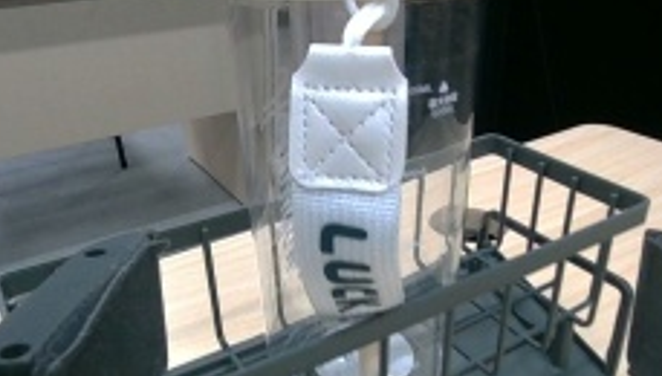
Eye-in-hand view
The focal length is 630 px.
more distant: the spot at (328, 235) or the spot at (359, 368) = spot at (359, 368)
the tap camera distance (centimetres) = not visible
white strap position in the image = (348, 206)
